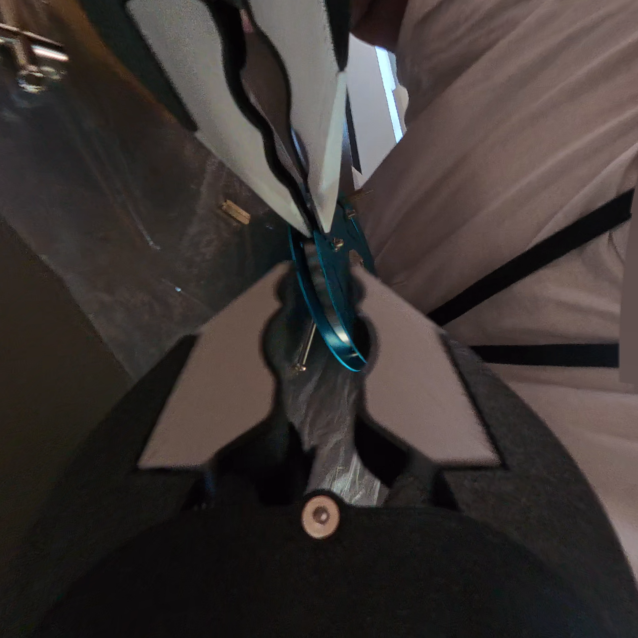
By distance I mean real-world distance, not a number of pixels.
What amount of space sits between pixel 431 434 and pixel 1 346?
118 mm

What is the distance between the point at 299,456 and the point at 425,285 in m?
0.172

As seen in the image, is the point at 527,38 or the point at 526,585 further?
the point at 527,38

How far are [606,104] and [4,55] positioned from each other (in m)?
0.314

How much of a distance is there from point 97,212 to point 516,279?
243 mm

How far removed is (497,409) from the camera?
74 millimetres

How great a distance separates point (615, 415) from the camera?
0.660ft

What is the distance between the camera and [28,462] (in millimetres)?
98

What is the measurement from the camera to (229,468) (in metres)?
0.066

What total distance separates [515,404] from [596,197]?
205 mm

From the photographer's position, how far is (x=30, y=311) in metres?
0.106

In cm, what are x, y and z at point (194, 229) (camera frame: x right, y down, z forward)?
(-5.8, -4.2, 15.8)

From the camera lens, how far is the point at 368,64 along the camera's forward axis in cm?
227.2

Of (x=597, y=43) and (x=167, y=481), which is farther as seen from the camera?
(x=597, y=43)

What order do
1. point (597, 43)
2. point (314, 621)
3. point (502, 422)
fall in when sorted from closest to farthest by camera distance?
point (314, 621) < point (502, 422) < point (597, 43)

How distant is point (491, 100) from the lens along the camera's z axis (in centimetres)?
24.5

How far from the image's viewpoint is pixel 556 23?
222 mm

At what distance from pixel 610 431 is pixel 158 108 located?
30.6 cm

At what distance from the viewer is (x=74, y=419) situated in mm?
108

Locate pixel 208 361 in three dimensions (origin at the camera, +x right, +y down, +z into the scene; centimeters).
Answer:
(-2.7, 1.0, 8.6)

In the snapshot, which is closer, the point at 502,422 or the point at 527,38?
the point at 502,422

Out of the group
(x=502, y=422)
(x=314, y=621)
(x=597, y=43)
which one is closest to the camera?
(x=314, y=621)

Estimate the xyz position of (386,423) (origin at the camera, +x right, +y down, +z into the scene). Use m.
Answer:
(0.014, 0.021, 0.071)
